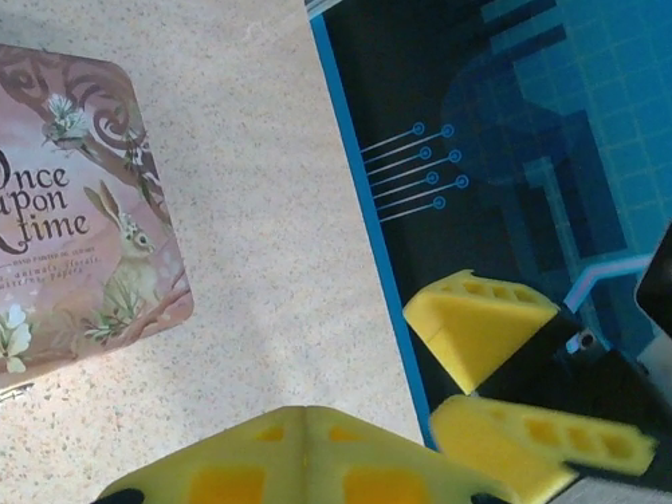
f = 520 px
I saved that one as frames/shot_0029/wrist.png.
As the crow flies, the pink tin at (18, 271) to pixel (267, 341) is 292 mm.
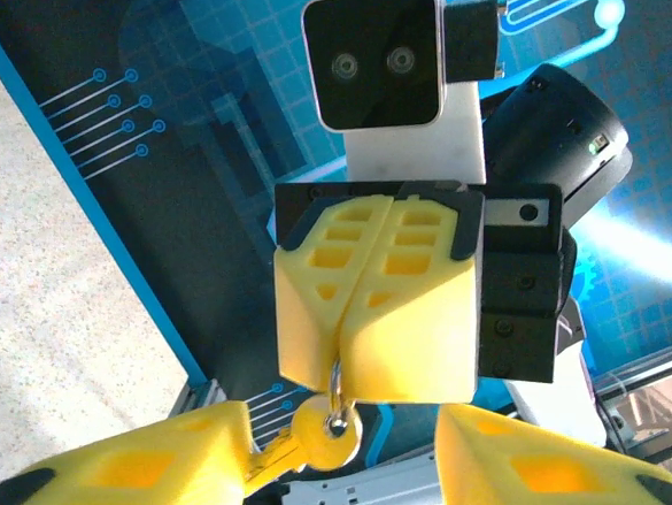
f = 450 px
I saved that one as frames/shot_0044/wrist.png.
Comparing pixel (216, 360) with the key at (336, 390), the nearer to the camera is the key at (336, 390).
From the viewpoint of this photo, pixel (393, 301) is 91 mm away.
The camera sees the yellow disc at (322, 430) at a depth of 91 mm.
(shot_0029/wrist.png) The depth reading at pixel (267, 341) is 515 mm.
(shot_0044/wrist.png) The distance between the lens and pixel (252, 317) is 712 mm.
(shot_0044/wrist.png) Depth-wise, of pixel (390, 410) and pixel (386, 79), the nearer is pixel (386, 79).
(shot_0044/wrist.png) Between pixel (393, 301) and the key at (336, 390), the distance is 21 mm.
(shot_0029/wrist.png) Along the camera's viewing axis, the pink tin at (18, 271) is 249 mm out.
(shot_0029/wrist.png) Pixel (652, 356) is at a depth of 210 mm.
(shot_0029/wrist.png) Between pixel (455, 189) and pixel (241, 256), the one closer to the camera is pixel (241, 256).
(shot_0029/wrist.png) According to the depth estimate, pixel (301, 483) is 65 mm from the camera.
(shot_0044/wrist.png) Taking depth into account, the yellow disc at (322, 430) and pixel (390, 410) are 724 mm apart.
